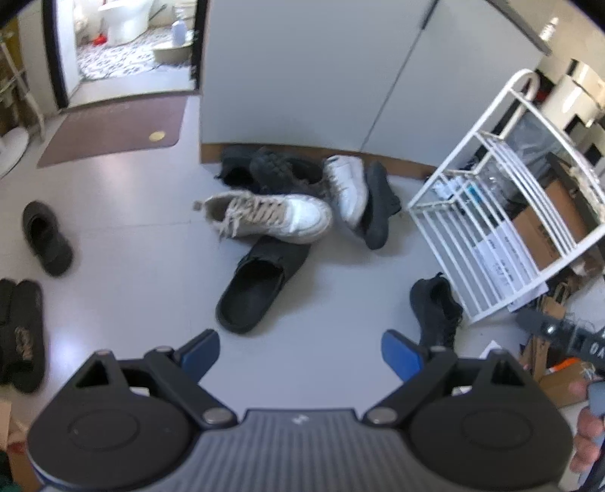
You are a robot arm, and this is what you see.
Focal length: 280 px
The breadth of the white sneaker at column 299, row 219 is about 3.2in.
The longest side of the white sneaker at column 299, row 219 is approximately 10.7in.
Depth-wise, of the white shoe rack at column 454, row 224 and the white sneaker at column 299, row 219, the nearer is the white sneaker.
